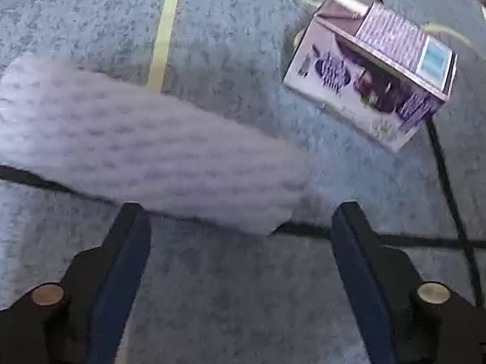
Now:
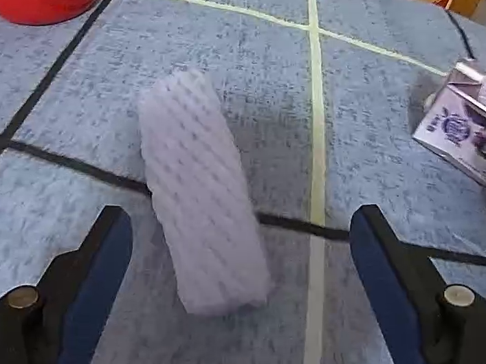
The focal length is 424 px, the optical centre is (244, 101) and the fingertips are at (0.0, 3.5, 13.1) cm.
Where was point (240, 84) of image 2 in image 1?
[72, 28]
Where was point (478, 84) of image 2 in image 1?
[359, 17]
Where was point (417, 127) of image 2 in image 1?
[287, 71]
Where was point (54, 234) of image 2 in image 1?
out of view
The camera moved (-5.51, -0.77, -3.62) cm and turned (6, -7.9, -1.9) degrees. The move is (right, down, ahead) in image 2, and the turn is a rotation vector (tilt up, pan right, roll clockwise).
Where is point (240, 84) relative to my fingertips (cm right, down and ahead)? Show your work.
In image 1: (72, 28)
Lens distortion: too large to triangulate
Estimated depth ≈ 25.1 cm
Right of the camera = (x − centre x) × depth / focal length = (240 − 244) × 25.1 / 424 = -0.2 cm
Down from the camera = (y − centre y) × depth / focal length = (84 − 101) × 25.1 / 424 = -1.0 cm
Offset = (right, down, depth) − fingertips = (-0.2, -1.0, 25.1) − (0.0, 3.5, 13.1) = (-0.2, -4.5, 12.0) cm
Between the fingers? no
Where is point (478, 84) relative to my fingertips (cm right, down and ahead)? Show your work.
In image 1: (359, 17)
Lens distortion: too large to triangulate
Estimated depth ≈ 21.7 cm
Right of the camera ≈ 13.5 cm
Down from the camera ≈ -1.0 cm
Offset = (right, down, depth) − fingertips = (13.5, -1.0, 21.7) − (0.0, 3.5, 13.1) = (13.5, -4.5, 8.6) cm
Between the fingers? no
